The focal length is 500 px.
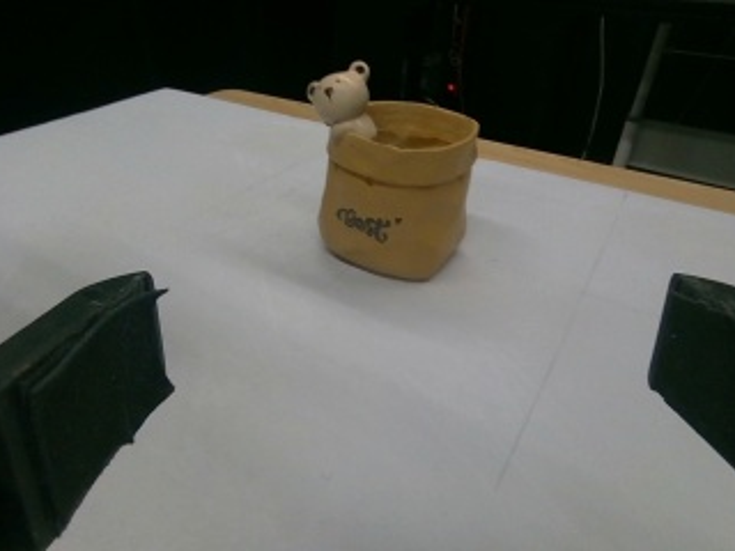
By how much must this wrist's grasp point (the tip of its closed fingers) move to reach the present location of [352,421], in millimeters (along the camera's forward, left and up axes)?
(86, 14, -51)

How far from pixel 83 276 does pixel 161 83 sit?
128.1 centimetres

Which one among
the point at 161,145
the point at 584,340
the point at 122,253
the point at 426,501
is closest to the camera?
the point at 426,501

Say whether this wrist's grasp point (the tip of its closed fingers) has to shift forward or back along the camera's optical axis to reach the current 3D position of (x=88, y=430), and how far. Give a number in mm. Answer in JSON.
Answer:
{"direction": "back", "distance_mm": 45}

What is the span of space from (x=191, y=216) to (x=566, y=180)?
0.28m

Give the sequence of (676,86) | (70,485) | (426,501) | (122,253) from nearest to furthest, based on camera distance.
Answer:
1. (70,485)
2. (426,501)
3. (122,253)
4. (676,86)

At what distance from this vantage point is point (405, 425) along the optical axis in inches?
7.73

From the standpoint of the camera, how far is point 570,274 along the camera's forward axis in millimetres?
284

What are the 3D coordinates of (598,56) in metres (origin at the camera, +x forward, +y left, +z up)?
(1.487, -0.691, 0.656)

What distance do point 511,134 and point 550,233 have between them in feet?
5.28

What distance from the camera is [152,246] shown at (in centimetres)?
30.2

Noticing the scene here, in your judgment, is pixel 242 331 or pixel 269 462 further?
pixel 242 331

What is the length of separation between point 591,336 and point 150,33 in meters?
1.41

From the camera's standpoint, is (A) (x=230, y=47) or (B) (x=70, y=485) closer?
(B) (x=70, y=485)

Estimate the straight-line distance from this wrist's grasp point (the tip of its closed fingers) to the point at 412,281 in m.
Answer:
0.17

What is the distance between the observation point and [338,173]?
259mm

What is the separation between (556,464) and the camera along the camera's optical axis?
0.600ft

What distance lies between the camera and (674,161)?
5.014 ft

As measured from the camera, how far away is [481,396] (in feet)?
0.69

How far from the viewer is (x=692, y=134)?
4.831 ft

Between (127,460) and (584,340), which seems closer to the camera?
(127,460)

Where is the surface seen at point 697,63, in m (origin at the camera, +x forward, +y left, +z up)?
(1.390, -0.923, 0.595)

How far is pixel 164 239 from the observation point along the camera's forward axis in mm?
309

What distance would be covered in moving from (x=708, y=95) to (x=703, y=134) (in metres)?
0.11

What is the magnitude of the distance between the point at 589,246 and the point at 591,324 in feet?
0.26

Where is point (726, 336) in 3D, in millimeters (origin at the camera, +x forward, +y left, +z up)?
(75, -55, -9)

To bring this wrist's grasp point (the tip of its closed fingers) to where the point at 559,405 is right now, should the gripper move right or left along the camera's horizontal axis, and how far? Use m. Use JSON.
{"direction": "right", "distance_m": 0.071}
